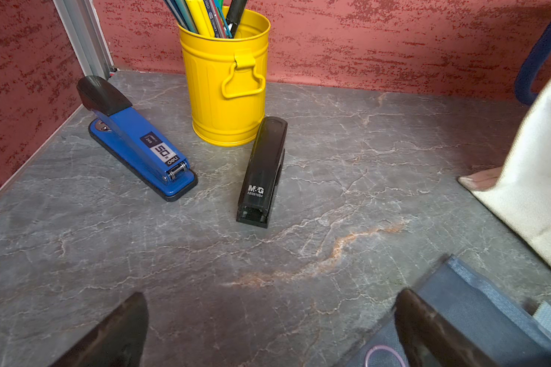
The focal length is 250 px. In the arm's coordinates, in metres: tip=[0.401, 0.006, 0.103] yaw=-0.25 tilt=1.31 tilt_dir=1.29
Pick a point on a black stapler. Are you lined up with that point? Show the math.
Black stapler: at (262, 171)
Going straight down, the gripper lands at: (260, 364)
Gap right in the image ≈ -0.003 m
Gap up in the image ≈ 0.120 m
Image right, in the arm's axes = (cos(yaw), sin(yaw)) = (cos(-0.25), sin(-0.25)) = (0.969, -0.247)
Image up, in the arm's axes = (-sin(yaw), cos(yaw)) = (0.247, 0.969)
Move = gap right × image right + gap up × image up = -0.003 × (0.969, -0.247) + 0.120 × (0.247, 0.969) = (0.027, 0.117) m
Goal = tip + move = (0.401, 0.006) + (0.027, 0.117) = (0.428, 0.123) m
Length of the move = √(0.027² + 0.117²) = 0.120 m
Lined up (within 0.02 m)? 0.120 ≥ 0.02, so no
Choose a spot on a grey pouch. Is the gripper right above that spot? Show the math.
Grey pouch: at (477, 311)
Going straight down, the gripper lands at: (260, 364)
Gap right in the image ≈ 0.167 m
Gap up in the image ≈ 0.032 m
Image right, in the arm's axes = (cos(yaw), sin(yaw)) = (cos(-0.25), sin(-0.25)) = (0.969, -0.247)
Image up, in the arm's axes = (-sin(yaw), cos(yaw)) = (0.247, 0.969)
Move = gap right × image right + gap up × image up = 0.167 × (0.969, -0.247) + 0.032 × (0.247, 0.969) = (0.170, -0.010) m
Goal = tip + move = (0.401, 0.006) + (0.170, -0.010) = (0.571, -0.004) m
Length of the move = √(0.170² + (-0.010)²) = 0.170 m
Lined up (within 0.02 m)? 0.170 ≥ 0.02, so no
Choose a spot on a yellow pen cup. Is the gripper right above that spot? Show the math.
Yellow pen cup: at (226, 87)
Going straight down, the gripper lands at: (260, 364)
Gap right in the image ≈ -0.041 m
Gap up in the image ≈ 0.190 m
Image right, in the arm's axes = (cos(yaw), sin(yaw)) = (cos(-0.25), sin(-0.25)) = (0.969, -0.247)
Image up, in the arm's axes = (-sin(yaw), cos(yaw)) = (0.247, 0.969)
Move = gap right × image right + gap up × image up = -0.041 × (0.969, -0.247) + 0.190 × (0.247, 0.969) = (0.007, 0.194) m
Goal = tip + move = (0.401, 0.006) + (0.007, 0.194) = (0.408, 0.200) m
Length of the move = √(0.007² + 0.194²) = 0.194 m
Lined up (within 0.02 m)? 0.194 ≥ 0.02, so no
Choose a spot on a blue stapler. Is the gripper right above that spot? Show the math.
Blue stapler: at (138, 141)
Going straight down, the gripper lands at: (260, 364)
Gap right in the image ≈ -0.116 m
Gap up in the image ≈ 0.143 m
Image right, in the arm's axes = (cos(yaw), sin(yaw)) = (cos(-0.25), sin(-0.25)) = (0.969, -0.247)
Image up, in the arm's axes = (-sin(yaw), cos(yaw)) = (0.247, 0.969)
Move = gap right × image right + gap up × image up = -0.116 × (0.969, -0.247) + 0.143 × (0.247, 0.969) = (-0.077, 0.167) m
Goal = tip + move = (0.401, 0.006) + (-0.077, 0.167) = (0.324, 0.173) m
Length of the move = √((-0.077)² + 0.167²) = 0.184 m
Lined up (within 0.02 m)? 0.184 ≥ 0.02, so no
